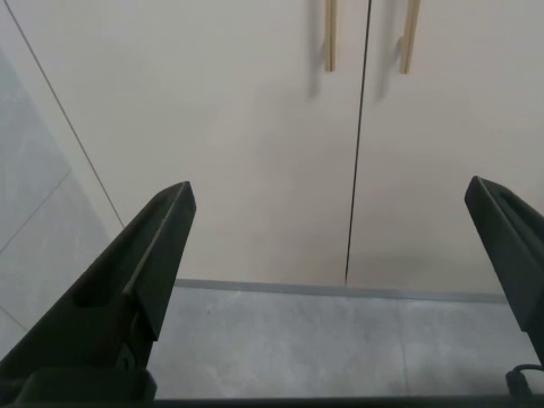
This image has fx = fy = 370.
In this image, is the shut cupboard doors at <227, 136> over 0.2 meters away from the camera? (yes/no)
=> yes
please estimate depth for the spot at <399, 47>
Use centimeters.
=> 37.7 centimeters
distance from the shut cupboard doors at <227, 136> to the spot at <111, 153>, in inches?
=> 6.7 inches
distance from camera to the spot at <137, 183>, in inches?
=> 22.2 inches
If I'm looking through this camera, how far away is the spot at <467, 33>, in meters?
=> 0.359 meters
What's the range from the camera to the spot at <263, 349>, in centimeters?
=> 73.7 centimeters
